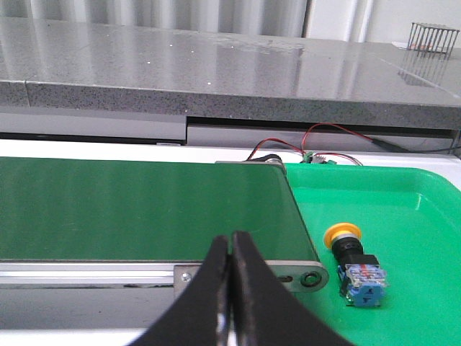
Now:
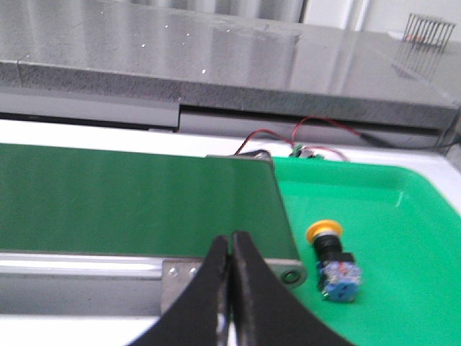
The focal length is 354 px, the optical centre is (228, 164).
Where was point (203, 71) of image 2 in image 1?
[209, 84]
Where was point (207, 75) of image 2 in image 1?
[212, 87]
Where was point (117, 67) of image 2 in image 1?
[124, 82]
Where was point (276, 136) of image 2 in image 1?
[286, 144]
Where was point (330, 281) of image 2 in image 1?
[354, 285]
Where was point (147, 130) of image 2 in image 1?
[155, 144]
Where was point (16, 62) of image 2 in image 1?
[24, 82]
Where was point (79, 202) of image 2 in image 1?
[87, 210]
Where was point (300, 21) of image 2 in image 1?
[303, 36]
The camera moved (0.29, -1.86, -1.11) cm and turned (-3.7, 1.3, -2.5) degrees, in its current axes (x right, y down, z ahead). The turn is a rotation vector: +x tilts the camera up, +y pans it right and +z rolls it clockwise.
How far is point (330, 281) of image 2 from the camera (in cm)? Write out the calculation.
In image 1: (354, 285)
Lens distortion: small
Without the rotation = (354, 285) rotated by (3.7, -1.3, 2.5) degrees = (338, 264)
Shift in y = 264 - 281 = -17 px
Pixels from centre = 264 - 164 = 100 px
Depth = (focal length * move down - pixels from centre * move ahead) / shift = (354 * (-1.86) - 100 * (-1.11)) / (-17) = (-658.44 - (-111)) / (-17) = -547.44 / (-17) = 32.2 cm
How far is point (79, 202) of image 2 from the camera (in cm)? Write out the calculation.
In image 1: (87, 210)
Lens distortion: small
Without the rotation = (87, 210) rotated by (3.7, -1.3, 2.5) degrees = (77, 181)
Shift in y = 181 - 202 = -21 px
Pixels from centre = 181 - 164 = 17 px
Depth = (focal length * move down - pixels from centre * move ahead) / shift = (354 * (-1.86) - 17 * (-1.11)) / (-21) = (-658.44 - (-18.87)) / (-21) = -639.57 / (-21) = 30.5 cm
